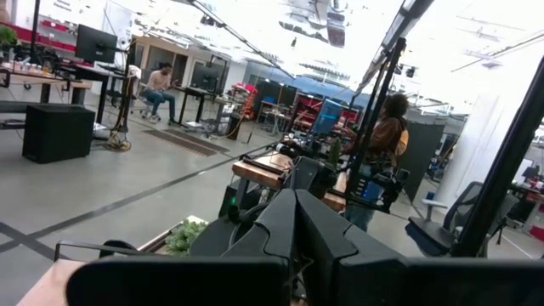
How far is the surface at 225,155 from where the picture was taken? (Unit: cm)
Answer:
478.5cm
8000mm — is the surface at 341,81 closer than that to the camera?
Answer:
yes
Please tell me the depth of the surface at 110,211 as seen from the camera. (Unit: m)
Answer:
2.327m
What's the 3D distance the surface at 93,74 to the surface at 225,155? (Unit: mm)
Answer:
2221mm
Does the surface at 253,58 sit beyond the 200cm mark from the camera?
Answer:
yes
